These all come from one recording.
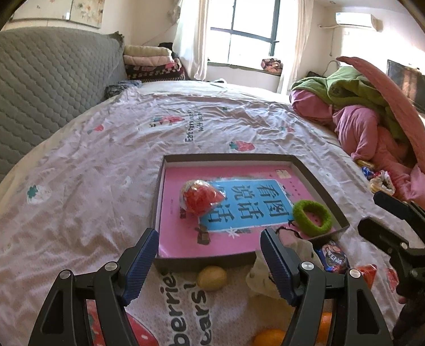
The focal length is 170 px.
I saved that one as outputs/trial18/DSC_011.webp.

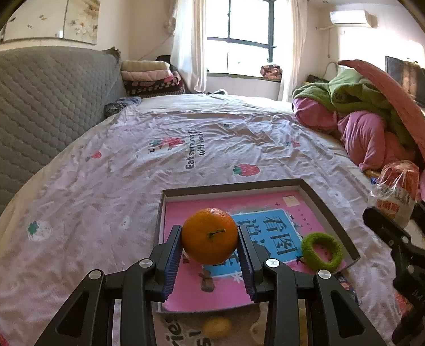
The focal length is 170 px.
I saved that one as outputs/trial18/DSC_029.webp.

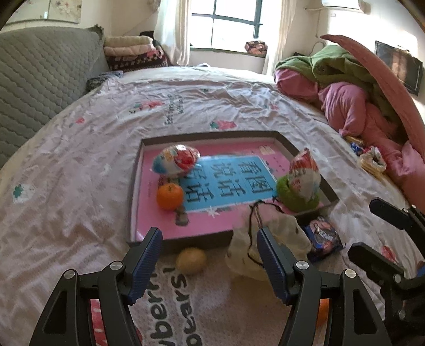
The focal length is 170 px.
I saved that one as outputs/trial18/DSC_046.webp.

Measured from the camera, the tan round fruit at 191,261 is 6in away.
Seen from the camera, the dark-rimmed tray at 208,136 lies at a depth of 14in.
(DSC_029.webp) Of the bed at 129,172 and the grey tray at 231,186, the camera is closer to the grey tray.
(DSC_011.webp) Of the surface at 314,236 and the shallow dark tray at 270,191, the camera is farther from the shallow dark tray at 270,191.
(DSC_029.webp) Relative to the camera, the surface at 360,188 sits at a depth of 14in.
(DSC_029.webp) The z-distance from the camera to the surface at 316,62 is 91in.
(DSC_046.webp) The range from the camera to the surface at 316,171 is 9in.
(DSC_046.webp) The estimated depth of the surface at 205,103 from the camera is 22in.
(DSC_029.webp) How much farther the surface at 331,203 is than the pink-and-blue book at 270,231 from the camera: 2in.
